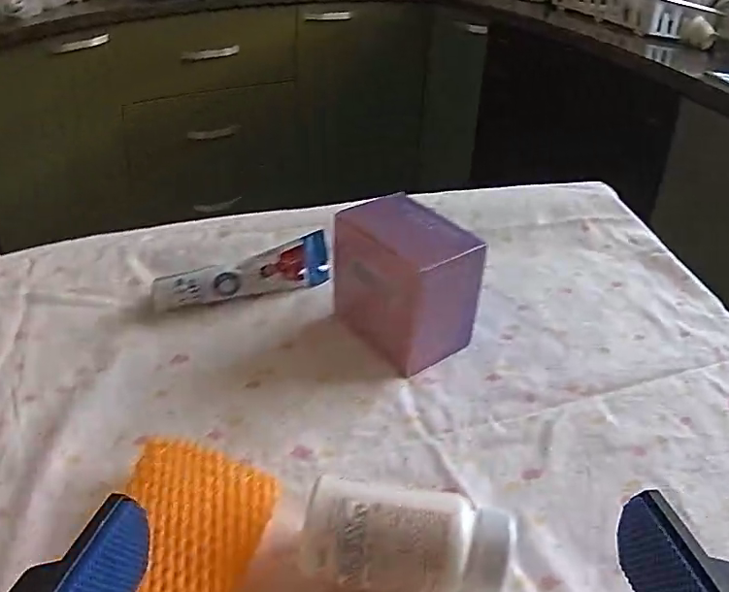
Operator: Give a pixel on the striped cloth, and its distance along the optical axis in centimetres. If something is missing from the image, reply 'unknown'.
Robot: unknown
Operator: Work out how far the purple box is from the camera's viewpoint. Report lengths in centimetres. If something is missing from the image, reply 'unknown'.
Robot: about 32.2 centimeters
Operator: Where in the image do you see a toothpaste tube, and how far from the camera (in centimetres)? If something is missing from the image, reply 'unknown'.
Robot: [242, 278], 39.5 centimeters
